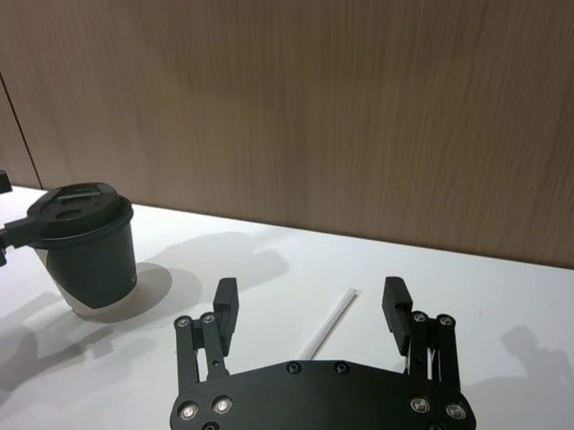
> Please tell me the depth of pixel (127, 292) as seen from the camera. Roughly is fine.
The camera's distance to pixel (127, 292) comes out to 34cm.
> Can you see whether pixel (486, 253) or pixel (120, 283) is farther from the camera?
For pixel (486, 253) versus pixel (120, 283), the deeper object is pixel (486, 253).
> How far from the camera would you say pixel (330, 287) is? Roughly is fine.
Seen from the camera, pixel (330, 287) lies at a depth of 36cm.
